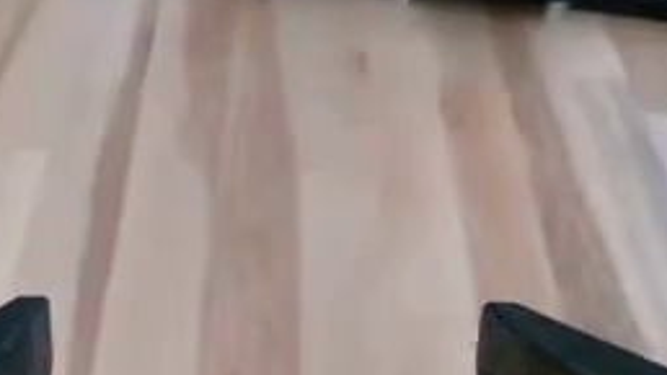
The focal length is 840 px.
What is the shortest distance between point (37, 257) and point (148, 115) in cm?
11.6

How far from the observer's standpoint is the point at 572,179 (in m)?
0.51

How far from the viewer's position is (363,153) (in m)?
0.48

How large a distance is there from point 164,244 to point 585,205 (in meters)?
0.24

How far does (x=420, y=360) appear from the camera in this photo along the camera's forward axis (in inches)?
15.59

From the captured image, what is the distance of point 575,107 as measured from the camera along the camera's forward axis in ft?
1.82

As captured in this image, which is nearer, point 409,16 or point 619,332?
point 619,332

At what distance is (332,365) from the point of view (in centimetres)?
38.3

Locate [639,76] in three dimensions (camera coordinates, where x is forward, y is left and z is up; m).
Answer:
(0.596, -0.197, 0.073)

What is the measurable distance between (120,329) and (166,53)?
20.1cm

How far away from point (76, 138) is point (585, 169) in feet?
0.96

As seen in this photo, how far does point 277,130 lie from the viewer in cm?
48.0

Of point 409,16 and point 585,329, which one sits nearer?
point 585,329

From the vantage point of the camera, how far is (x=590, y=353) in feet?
0.31

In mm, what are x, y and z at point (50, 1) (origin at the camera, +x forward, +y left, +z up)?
(517, 181, 120)

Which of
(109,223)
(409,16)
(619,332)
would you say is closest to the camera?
(109,223)

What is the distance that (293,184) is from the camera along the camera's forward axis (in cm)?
45.4

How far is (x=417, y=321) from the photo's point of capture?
1.348 feet

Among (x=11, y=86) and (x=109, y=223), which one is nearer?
(x=109, y=223)

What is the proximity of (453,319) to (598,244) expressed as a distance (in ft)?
0.35

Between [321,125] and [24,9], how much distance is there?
0.20 m

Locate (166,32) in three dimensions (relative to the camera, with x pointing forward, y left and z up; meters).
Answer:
(0.519, 0.105, 0.098)

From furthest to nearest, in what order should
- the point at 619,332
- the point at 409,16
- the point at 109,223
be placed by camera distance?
the point at 409,16 → the point at 619,332 → the point at 109,223
